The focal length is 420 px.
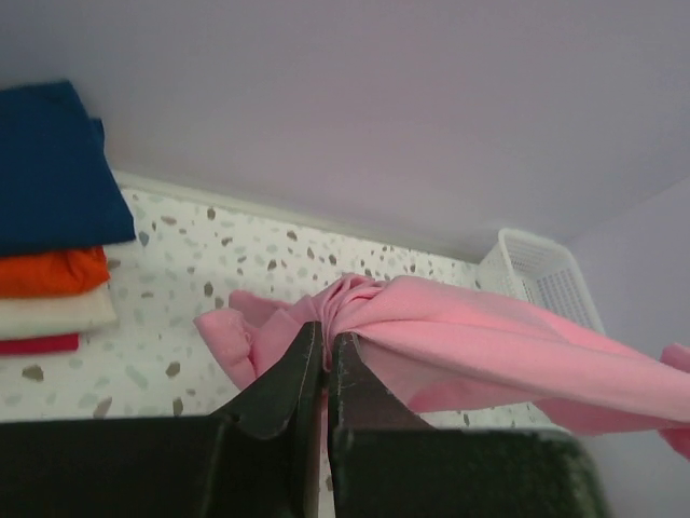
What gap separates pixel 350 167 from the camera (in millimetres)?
623

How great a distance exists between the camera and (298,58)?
454 mm

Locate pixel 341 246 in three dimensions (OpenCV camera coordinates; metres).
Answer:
(-0.018, -0.027, 0.715)

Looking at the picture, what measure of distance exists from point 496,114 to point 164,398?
0.55 metres

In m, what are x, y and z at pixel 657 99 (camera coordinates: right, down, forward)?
(0.430, -0.229, 0.585)

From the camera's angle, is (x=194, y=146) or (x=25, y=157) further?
(x=194, y=146)

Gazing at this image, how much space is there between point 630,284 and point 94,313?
926 millimetres

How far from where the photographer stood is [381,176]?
25.60 inches

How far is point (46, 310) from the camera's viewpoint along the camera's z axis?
1.321ft

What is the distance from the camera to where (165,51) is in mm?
428

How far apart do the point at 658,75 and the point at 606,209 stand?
0.35 meters

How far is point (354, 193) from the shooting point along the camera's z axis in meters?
0.68

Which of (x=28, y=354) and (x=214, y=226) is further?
(x=214, y=226)

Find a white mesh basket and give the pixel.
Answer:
(543, 269)

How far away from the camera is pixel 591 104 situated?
0.57m

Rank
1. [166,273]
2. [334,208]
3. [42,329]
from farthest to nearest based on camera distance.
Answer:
[334,208]
[166,273]
[42,329]

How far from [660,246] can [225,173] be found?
0.81 meters

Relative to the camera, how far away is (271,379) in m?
0.09
